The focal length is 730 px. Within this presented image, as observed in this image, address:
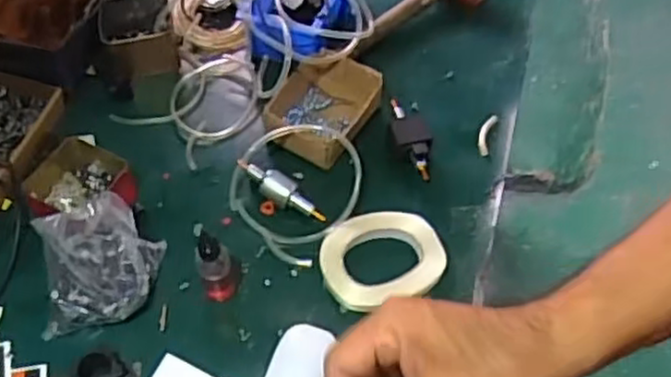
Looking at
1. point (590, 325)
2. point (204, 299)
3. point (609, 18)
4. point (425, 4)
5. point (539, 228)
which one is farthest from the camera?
point (609, 18)

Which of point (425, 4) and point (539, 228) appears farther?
point (539, 228)

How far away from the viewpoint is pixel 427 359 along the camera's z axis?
39.5 centimetres

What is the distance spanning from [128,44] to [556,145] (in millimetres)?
1278

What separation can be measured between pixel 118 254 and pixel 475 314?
456mm

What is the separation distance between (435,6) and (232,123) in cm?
35.4

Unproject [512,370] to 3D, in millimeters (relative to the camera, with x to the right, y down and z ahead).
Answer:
(90, 93, 389)

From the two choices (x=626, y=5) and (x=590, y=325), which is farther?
(x=626, y=5)

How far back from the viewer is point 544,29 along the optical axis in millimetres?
2157

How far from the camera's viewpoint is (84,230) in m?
0.750

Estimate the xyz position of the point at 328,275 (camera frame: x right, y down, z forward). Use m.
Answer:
(-0.009, 0.095, 0.804)

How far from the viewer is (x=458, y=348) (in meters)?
0.393

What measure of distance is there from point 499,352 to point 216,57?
710 millimetres

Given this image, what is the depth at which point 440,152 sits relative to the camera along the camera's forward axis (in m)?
0.904

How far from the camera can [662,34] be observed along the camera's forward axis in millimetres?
2263

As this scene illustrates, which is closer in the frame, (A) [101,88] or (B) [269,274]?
(B) [269,274]

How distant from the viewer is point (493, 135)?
3.106 feet

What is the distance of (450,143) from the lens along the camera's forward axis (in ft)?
3.031

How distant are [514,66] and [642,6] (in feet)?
5.002

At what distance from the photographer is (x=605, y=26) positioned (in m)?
2.245

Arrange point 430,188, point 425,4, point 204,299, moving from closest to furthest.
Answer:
point 204,299
point 430,188
point 425,4

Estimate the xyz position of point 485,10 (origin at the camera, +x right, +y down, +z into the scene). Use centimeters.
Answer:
(21.5, -26.0, 108.8)

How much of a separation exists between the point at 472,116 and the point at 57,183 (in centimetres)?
53.4
